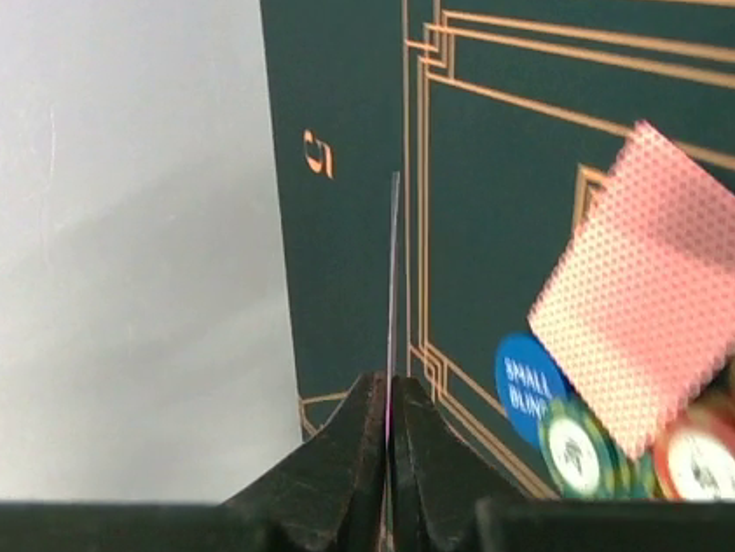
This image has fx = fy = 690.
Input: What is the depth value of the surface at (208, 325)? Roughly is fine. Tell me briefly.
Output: 61 cm or so.
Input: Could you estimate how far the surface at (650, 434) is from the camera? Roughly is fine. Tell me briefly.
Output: Depth: 21 cm.
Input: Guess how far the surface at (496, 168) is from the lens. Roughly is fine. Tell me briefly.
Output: Looks like 27 cm.
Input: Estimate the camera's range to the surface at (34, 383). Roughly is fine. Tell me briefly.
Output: Approximately 57 cm.
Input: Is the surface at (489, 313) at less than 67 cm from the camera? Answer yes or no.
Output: yes
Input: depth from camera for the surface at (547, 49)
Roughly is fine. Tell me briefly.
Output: Depth: 23 cm.
